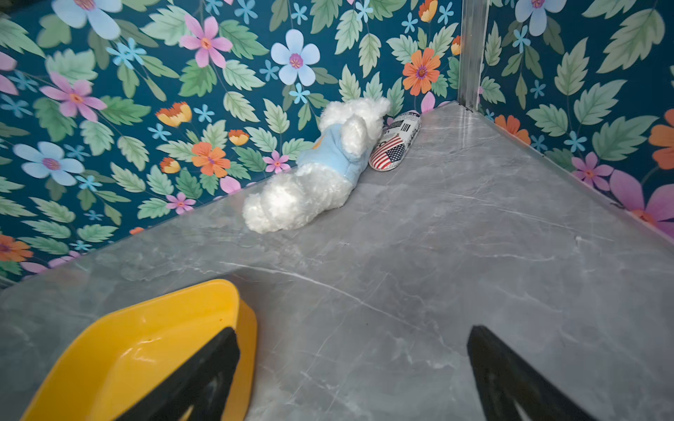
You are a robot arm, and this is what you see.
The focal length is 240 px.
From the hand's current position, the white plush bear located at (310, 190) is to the left.
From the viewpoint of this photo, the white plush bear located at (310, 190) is thirty-one centimetres away.
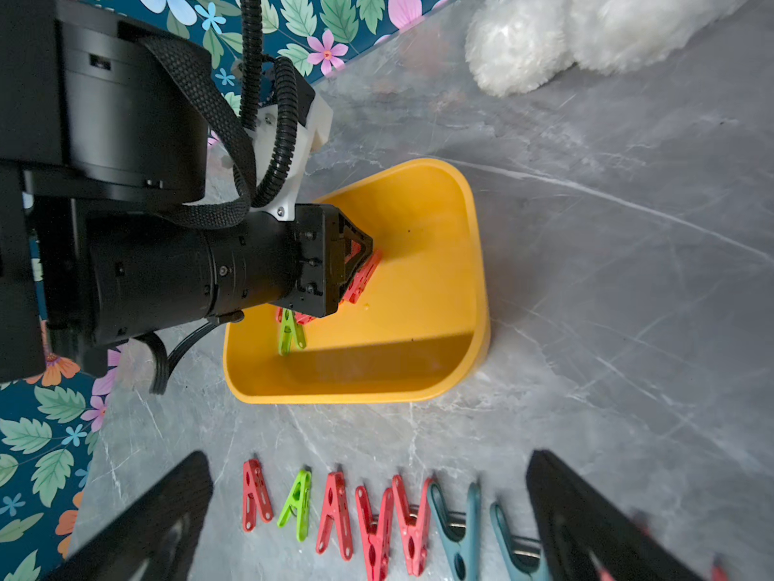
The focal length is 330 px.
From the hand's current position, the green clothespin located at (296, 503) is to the left.
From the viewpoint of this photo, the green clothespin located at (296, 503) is twenty-nine centimetres away.
